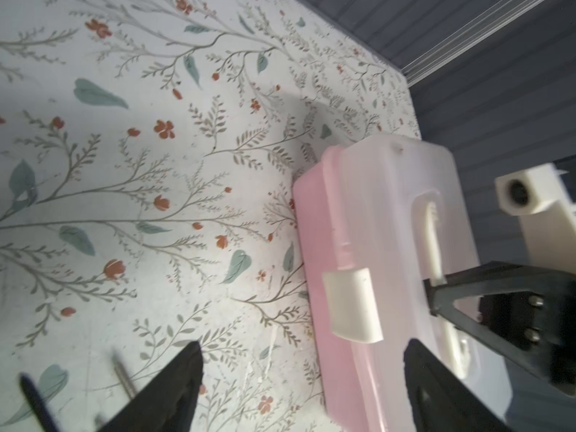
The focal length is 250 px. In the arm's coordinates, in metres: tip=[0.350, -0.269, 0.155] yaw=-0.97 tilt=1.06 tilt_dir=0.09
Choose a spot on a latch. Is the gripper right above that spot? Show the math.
Latch: pixel (352, 305)
Spot straight below the gripper: (185, 341)
Gap right in the picture ≈ 0.088 m
Gap up in the picture ≈ 0.023 m
Picture right, in the arm's axes = (cos(yaw), sin(yaw)) = (cos(-0.97), sin(-0.97)) = (0.565, -0.825)
Picture up, in the arm's axes = (-sin(yaw), cos(yaw)) = (0.825, 0.565)
Move = gap right × picture right + gap up × picture up = 0.088 × (0.565, -0.825) + 0.023 × (0.825, 0.565) = (0.069, -0.060) m
New position = tip + move = (0.350, -0.269) + (0.069, -0.060) = (0.419, -0.329) m
Length of the move = √(0.069² + (-0.060)²) = 0.091 m
Lined up (within 0.02 m)? 0.091 ≥ 0.02, so no
